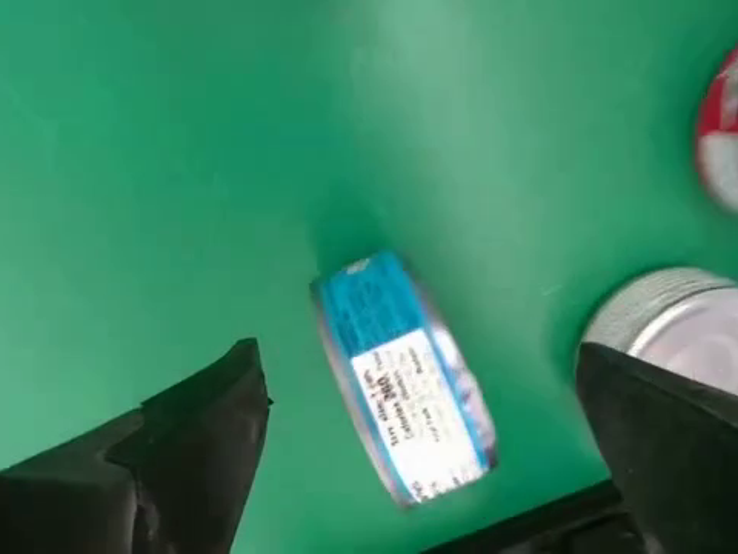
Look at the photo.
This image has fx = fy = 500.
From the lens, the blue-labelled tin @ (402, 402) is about 0.139 m away.
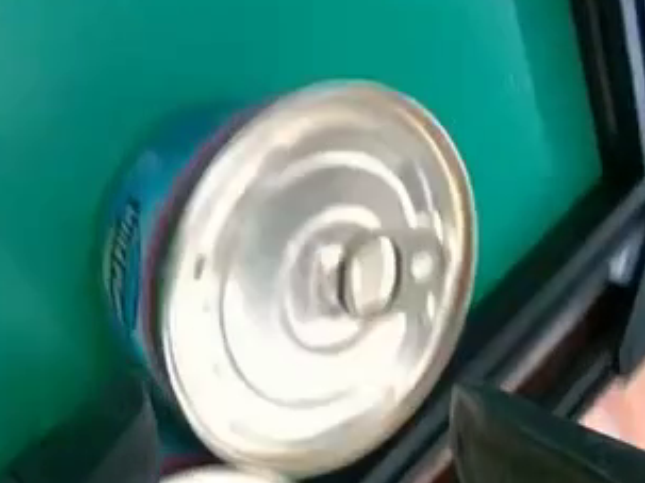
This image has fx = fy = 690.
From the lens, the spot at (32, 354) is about 0.160 m away.
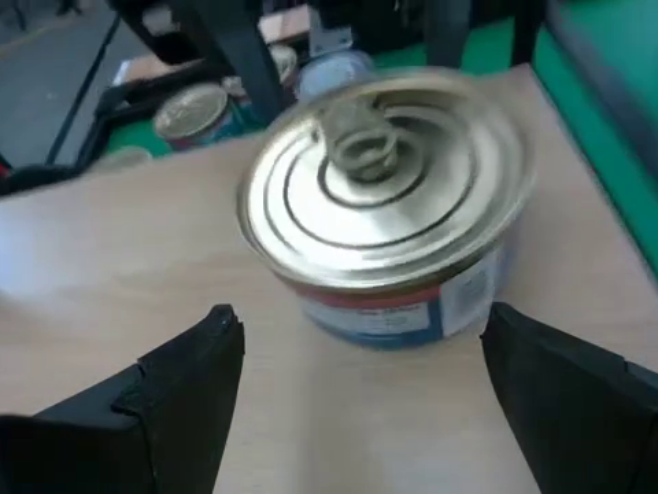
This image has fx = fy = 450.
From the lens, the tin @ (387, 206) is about 0.126 m away.
